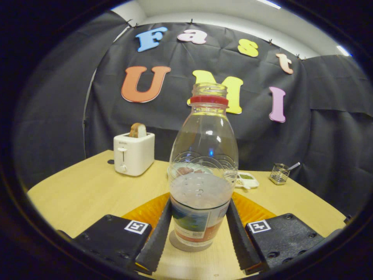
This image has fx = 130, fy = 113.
**How far does the point at 208,182 sit from the bottle at 203,171?**
1.1 centimetres

**Which is closest to the camera between the point at 262,180 and the bottle at 203,171?
a) the bottle at 203,171
b) the point at 262,180**
a

**Distance from camera to the point at 225,171: does it exceed 20 centimetres?
a) Yes
b) No**
b

**How much distance lies between the point at 300,126 and the point at 268,106, point to point?
a) 22.9 centimetres
b) 40.0 centimetres**
b

